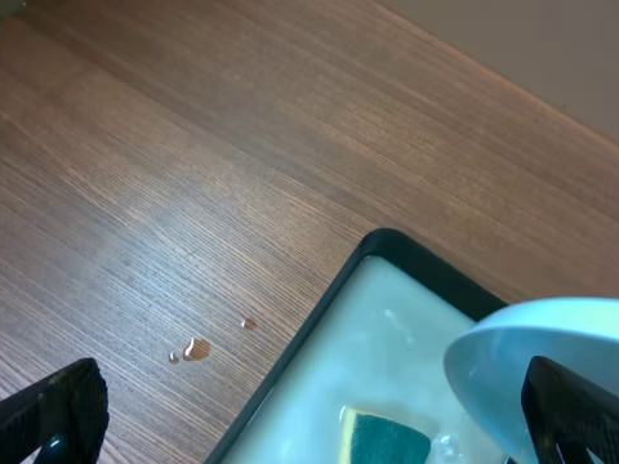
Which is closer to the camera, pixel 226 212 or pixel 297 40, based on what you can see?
pixel 226 212

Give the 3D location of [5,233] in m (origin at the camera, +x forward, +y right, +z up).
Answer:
(0.322, -0.233, -0.002)

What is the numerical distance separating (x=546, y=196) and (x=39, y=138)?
470 mm

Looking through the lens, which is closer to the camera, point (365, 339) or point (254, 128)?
point (365, 339)

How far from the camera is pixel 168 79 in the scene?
40.5 centimetres

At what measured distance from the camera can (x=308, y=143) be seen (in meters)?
0.396

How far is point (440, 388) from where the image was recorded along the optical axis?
31.4 centimetres

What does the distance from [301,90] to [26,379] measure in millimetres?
334

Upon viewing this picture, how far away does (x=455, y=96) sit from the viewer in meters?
0.447

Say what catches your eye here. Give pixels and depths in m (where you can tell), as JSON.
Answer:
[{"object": "wet small tray", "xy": [347, 286], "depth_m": 0.338}, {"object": "held plate", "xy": [605, 348]}]

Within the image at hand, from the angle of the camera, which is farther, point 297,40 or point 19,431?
point 297,40

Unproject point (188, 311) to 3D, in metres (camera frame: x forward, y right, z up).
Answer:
(0.316, -0.091, -0.060)

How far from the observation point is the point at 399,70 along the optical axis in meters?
0.452

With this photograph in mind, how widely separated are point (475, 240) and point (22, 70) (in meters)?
0.443

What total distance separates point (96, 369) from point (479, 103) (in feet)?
1.491

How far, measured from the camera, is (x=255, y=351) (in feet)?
1.018

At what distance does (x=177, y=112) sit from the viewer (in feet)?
1.279

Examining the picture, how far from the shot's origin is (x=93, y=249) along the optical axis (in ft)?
1.069
